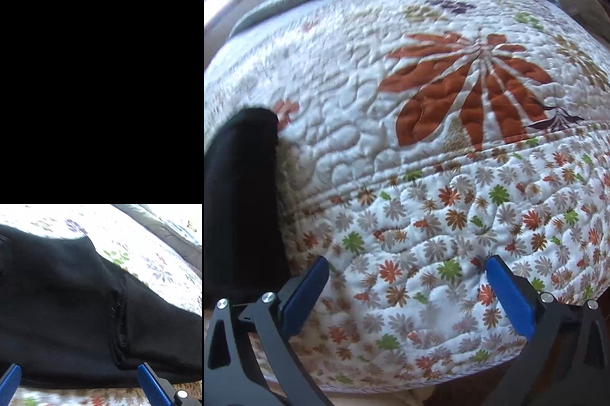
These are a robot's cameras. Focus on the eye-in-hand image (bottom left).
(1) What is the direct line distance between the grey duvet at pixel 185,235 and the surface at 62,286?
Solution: roughly 1087 millimetres
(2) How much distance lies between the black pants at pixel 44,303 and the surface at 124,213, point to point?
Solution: Just about 1040 millimetres.
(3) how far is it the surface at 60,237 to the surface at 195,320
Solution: 319 millimetres or so.
